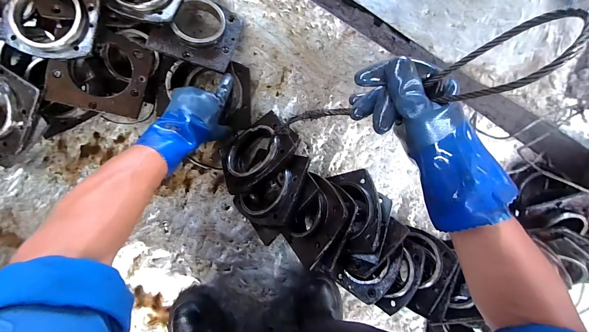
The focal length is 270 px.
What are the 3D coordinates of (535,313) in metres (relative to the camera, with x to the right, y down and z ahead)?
(0.257, 0.157, 0.283)

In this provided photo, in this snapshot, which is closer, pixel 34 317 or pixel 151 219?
pixel 34 317

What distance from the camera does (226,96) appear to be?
1.661ft

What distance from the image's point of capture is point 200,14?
0.562 meters

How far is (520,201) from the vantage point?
66.4cm

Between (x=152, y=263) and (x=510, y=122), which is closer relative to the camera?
(x=152, y=263)

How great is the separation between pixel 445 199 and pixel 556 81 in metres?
0.755

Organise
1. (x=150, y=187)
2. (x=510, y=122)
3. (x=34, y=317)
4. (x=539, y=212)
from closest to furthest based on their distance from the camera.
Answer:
(x=34, y=317), (x=150, y=187), (x=539, y=212), (x=510, y=122)

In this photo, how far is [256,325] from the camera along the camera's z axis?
58.7 cm

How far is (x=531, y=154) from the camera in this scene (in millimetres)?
644

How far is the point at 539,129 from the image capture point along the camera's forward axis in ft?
2.186

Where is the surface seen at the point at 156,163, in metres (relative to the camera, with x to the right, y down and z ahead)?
(-0.199, -0.004, 0.382)

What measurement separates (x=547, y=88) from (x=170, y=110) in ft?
3.101

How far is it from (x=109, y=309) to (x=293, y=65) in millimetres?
517

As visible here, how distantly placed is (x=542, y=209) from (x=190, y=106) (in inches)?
31.06

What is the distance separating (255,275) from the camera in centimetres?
58.3

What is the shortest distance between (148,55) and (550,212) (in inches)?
36.72

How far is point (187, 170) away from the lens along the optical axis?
1.893 ft

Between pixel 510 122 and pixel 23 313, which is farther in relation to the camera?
pixel 510 122

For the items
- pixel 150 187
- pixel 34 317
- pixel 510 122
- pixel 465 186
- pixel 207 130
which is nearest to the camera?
pixel 34 317

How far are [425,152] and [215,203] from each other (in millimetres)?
447

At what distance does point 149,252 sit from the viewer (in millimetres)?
544

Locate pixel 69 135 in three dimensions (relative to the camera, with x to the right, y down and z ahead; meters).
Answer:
(-0.452, -0.061, 0.531)
